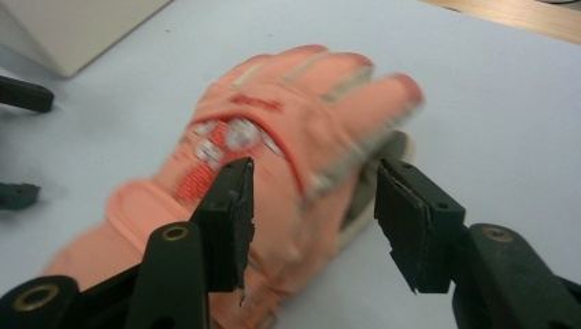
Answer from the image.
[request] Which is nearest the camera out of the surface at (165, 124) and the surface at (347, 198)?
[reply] The surface at (347, 198)
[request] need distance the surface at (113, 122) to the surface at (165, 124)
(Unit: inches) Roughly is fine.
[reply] Approx. 2 inches
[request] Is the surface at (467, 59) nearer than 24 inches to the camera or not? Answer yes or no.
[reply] Yes
